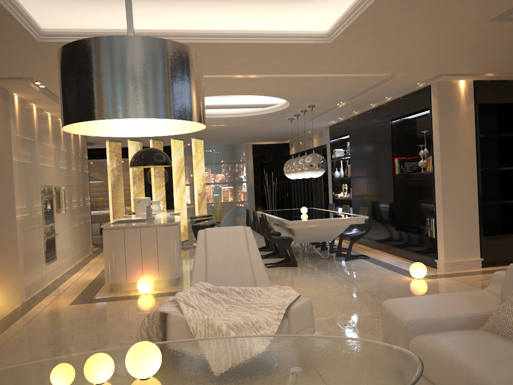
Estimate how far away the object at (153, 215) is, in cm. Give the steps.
Edges: (141, 215), (157, 215)
Real span ~ 26.3 cm
Span in the image = 157 - 141 = 16 px
Focal length ~ 440 px
Depth = focal length * real span / span in the image = 440 * 26.3 / 16 = 723.2 cm
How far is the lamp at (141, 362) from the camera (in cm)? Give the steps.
Edges: (143, 341), (143, 379)
Real span ~ 15.6 cm
Span in the image = 379 - 341 = 38 px
Depth = focal length * real span / span in the image = 440 * 15.6 / 38 = 180.6 cm
